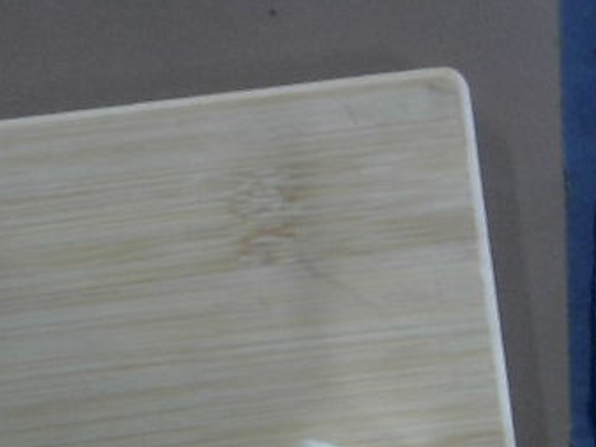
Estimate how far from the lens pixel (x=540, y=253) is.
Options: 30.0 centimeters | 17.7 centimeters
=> 17.7 centimeters
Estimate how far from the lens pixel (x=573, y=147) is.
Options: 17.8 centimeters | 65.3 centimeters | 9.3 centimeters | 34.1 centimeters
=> 17.8 centimeters
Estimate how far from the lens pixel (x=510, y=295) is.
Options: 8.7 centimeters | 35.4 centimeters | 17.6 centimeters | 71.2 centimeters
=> 17.6 centimeters
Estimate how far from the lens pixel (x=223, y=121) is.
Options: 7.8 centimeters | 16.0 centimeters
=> 16.0 centimeters
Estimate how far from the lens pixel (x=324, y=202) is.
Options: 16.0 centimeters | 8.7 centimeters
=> 16.0 centimeters
